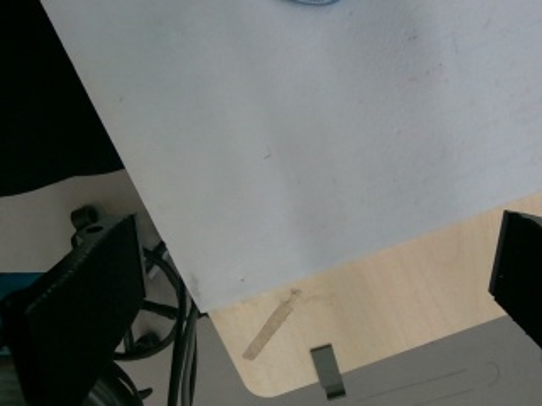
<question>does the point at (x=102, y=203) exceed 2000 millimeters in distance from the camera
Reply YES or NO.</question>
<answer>NO</answer>
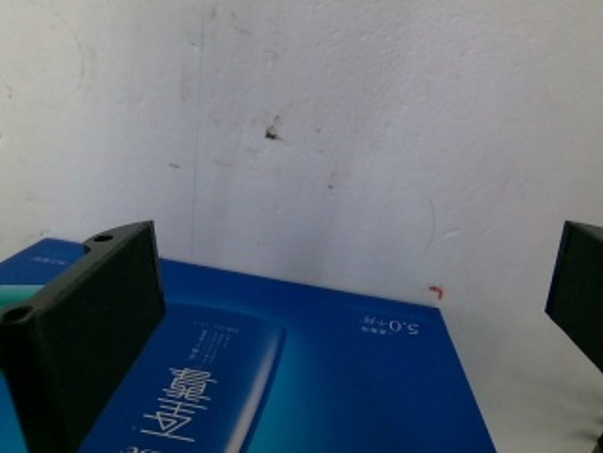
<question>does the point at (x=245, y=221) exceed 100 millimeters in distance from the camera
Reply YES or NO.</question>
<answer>YES</answer>
